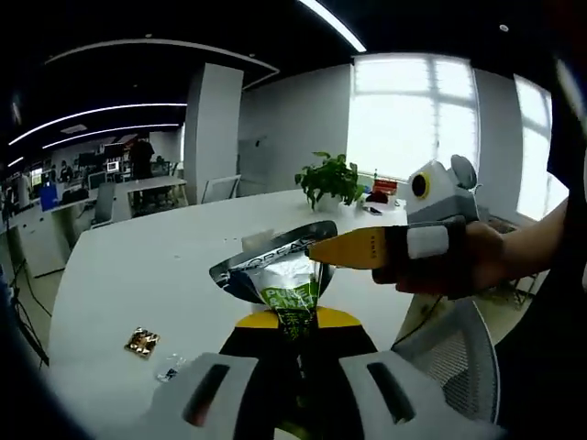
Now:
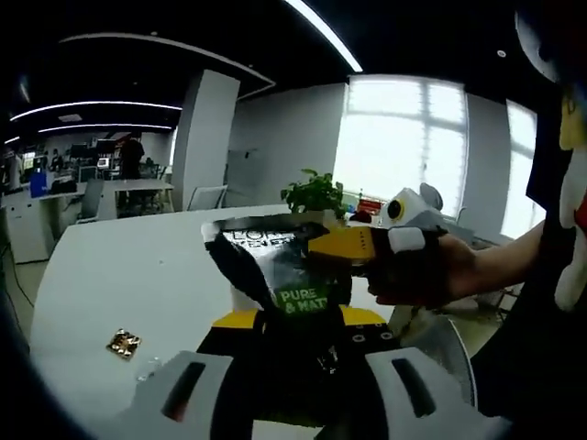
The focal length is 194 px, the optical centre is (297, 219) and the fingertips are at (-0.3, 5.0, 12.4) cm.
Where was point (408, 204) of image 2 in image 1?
[434, 181]
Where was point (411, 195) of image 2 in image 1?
[437, 170]
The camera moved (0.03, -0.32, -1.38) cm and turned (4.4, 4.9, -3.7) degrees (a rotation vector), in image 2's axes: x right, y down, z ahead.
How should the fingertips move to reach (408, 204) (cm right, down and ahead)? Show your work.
In image 1: (434, 181)
Lens distortion: too large to triangulate
Estimated depth ≈ 19.9 cm
Right of the camera ≈ 12.9 cm
Down from the camera ≈ -1.7 cm
Offset = (right, down, depth) - fingertips = (12.9, -1.7, 19.9) - (-0.3, 5.0, 12.4) = (13.2, -6.7, 7.5) cm
Between the fingers? no
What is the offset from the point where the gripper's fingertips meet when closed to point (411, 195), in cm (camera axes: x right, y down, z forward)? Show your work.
In image 1: (437, 170)
Lens distortion: too large to triangulate
Estimated depth ≈ 19.8 cm
Right of the camera ≈ 13.3 cm
Down from the camera ≈ -2.8 cm
Offset = (right, down, depth) - fingertips = (13.3, -2.8, 19.8) - (-0.3, 5.0, 12.4) = (13.6, -7.8, 7.4) cm
Between the fingers? no
